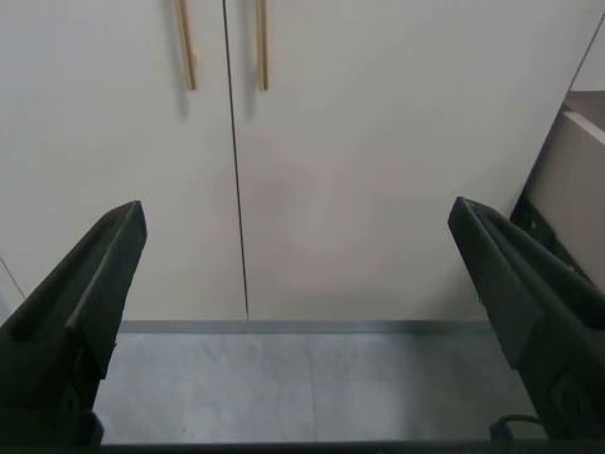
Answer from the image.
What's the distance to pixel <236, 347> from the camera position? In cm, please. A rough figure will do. 82 cm.
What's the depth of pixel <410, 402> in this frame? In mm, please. 755 mm.
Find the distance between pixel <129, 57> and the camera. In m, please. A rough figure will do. 0.44 m.
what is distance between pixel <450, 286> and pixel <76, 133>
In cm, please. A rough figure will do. 62 cm.
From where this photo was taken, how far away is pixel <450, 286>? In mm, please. 724 mm.
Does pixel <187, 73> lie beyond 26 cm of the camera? Yes.
